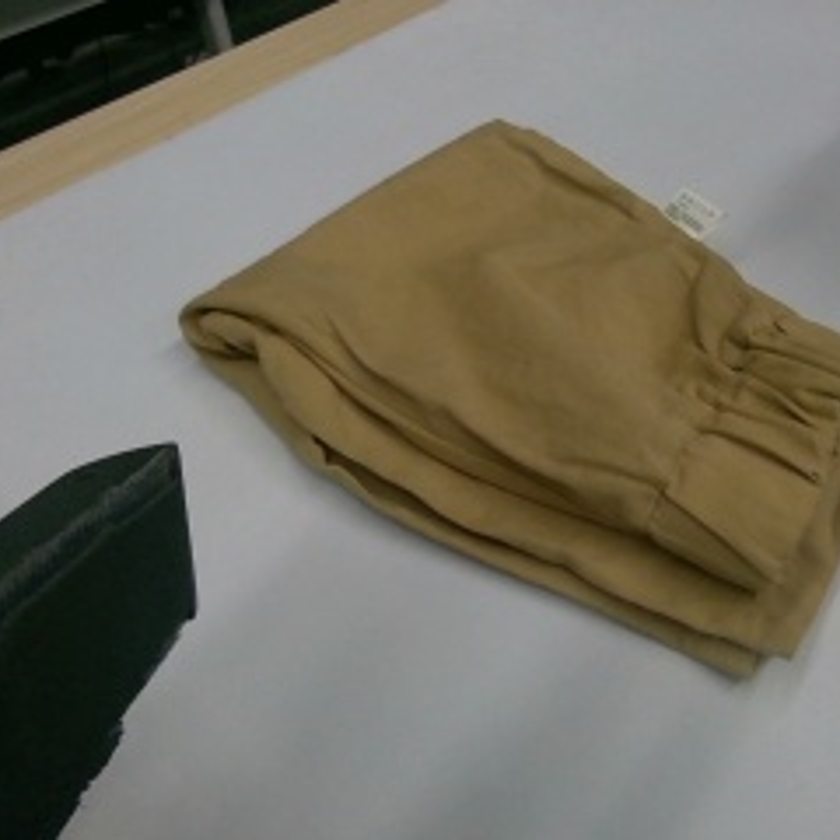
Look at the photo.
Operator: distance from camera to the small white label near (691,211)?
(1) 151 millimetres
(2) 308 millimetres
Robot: (2) 308 millimetres
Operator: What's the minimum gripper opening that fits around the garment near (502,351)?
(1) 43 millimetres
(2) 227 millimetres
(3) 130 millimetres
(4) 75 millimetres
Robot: (2) 227 millimetres
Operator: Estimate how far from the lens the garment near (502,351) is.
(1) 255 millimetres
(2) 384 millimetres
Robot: (1) 255 millimetres
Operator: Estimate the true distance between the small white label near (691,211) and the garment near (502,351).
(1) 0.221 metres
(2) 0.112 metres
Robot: (2) 0.112 metres
